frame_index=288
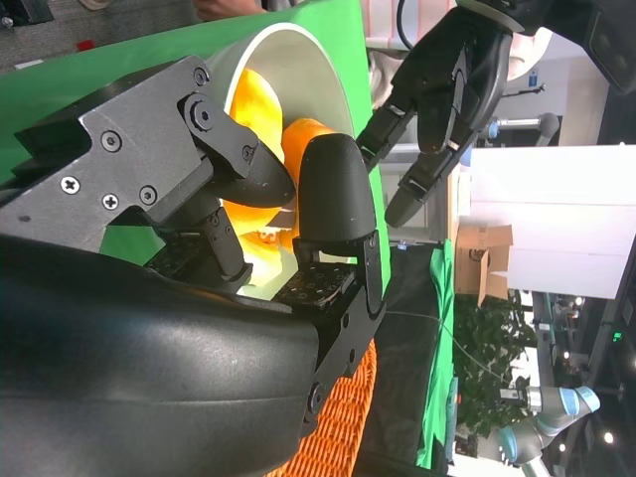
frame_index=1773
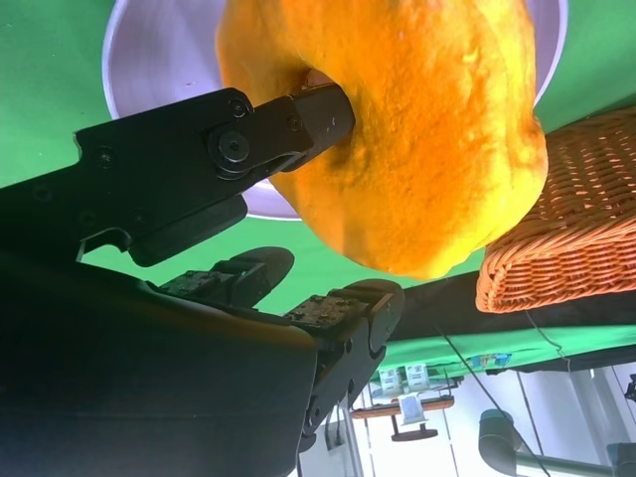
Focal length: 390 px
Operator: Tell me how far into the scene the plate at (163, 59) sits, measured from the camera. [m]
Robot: 0.16
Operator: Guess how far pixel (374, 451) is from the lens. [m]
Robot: 1.80
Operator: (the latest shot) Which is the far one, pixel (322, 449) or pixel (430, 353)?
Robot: pixel (322, 449)
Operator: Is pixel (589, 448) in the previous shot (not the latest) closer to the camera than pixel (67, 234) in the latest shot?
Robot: no
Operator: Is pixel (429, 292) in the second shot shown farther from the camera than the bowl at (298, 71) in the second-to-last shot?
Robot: yes
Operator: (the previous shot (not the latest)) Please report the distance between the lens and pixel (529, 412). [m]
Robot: 1.24
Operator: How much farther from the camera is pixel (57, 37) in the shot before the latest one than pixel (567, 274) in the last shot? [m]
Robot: 0.54
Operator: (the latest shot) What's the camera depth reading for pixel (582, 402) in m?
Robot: 1.40
